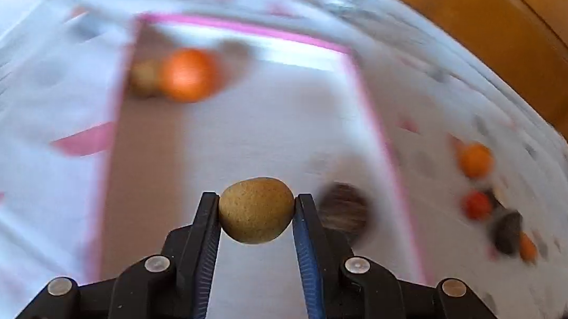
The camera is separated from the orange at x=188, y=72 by 20.5 cm.
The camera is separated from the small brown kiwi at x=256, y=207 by 10.1 cm.
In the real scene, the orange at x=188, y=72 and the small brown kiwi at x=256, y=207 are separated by 12.7 cm, point to point.
